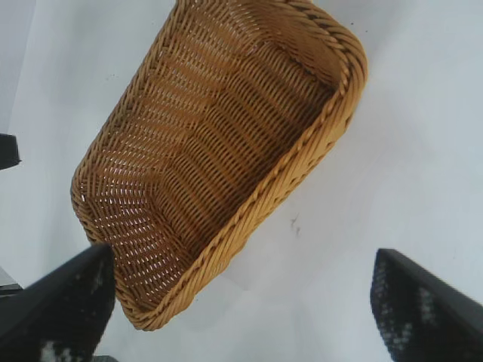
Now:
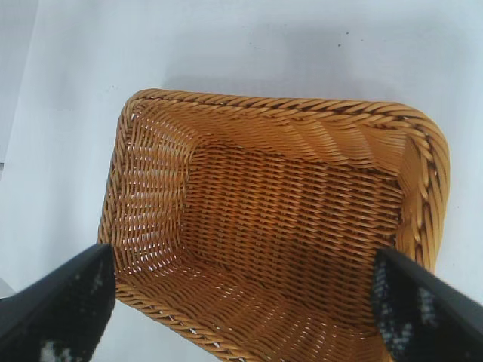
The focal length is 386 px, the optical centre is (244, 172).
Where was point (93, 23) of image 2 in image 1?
[92, 10]
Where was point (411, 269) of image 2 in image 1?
on the gripper
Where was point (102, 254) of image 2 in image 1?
on the gripper
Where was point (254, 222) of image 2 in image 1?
hidden
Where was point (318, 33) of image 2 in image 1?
hidden
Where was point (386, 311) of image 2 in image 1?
on the gripper
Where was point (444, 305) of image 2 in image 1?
on the gripper
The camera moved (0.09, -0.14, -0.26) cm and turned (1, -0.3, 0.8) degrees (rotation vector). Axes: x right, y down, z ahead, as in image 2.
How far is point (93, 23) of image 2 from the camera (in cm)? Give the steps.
In image 1: (92, 10)
Lens distortion: small
Corrected for the turn = (92, 10) rotated by (-1, 0.3, -0.8) degrees = (93, 20)
Parallax in y = 20 - 23 = -3 px, too small to triangulate
Depth ≈ 55.6 cm
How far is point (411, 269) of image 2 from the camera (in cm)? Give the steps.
In image 1: it moves with the camera, so can't triangulate
Depth ≈ 10.3 cm
